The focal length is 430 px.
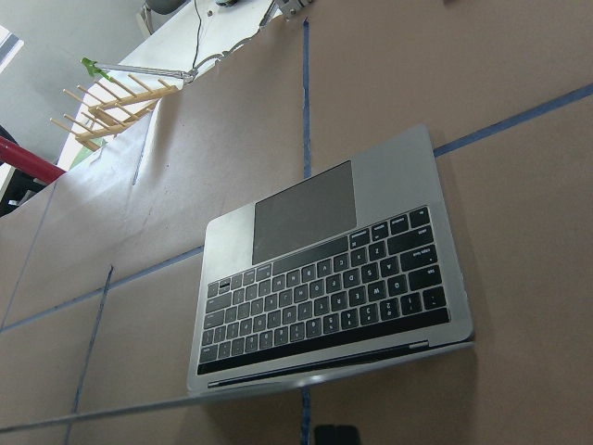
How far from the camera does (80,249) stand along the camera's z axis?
32.18 inches

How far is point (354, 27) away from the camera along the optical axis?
0.58 meters

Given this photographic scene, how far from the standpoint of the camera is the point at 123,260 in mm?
692

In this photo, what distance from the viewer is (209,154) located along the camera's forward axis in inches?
26.33

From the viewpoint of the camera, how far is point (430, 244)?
35.5cm

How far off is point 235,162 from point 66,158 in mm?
1075

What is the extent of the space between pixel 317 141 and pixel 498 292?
0.926 feet

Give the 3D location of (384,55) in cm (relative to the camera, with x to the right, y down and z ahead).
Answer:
(10.3, -19.8, 51.2)

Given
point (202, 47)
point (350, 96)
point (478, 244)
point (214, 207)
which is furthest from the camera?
point (202, 47)

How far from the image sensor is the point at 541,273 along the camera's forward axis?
0.985 feet

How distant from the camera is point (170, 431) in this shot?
1.499ft

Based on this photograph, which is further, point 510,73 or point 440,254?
point 510,73

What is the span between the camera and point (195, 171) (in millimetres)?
672

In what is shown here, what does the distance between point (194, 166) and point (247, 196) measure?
0.559ft

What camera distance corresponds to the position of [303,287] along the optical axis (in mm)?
419

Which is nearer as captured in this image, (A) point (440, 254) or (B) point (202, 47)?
(A) point (440, 254)

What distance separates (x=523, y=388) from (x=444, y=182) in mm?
179

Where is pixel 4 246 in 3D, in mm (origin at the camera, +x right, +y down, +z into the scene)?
(-787, 67, 1145)

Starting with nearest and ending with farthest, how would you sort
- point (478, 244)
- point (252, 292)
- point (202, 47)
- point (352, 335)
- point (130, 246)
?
point (478, 244) < point (352, 335) < point (252, 292) < point (130, 246) < point (202, 47)

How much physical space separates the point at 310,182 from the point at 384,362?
0.725 feet

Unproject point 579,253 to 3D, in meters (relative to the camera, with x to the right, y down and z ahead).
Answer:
(0.192, 0.022, 0.291)

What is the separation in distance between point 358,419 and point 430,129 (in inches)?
10.71

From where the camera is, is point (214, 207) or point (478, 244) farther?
point (214, 207)
